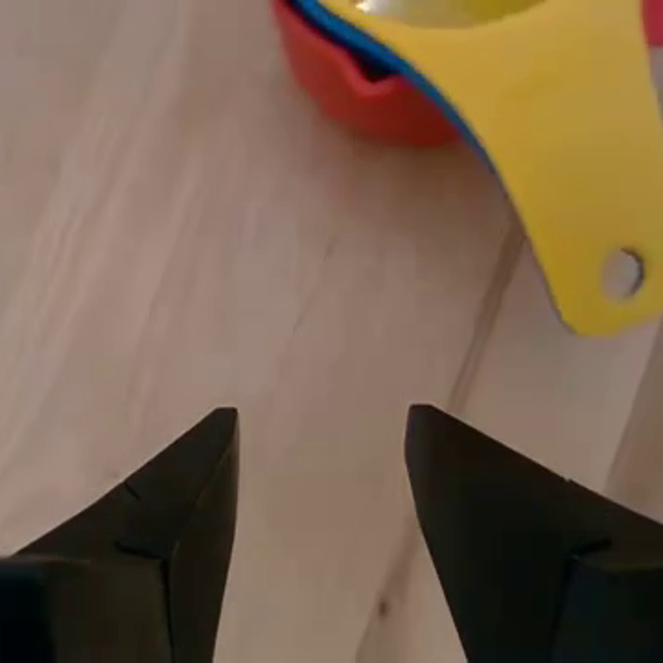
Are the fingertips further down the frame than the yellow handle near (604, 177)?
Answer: Yes.
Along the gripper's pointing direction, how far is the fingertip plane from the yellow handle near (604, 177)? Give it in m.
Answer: 0.016 metres.
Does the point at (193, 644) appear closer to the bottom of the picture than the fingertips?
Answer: Yes.
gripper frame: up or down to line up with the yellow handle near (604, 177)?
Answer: Up.
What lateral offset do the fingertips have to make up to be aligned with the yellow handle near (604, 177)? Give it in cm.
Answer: Right: 5.1 centimetres.
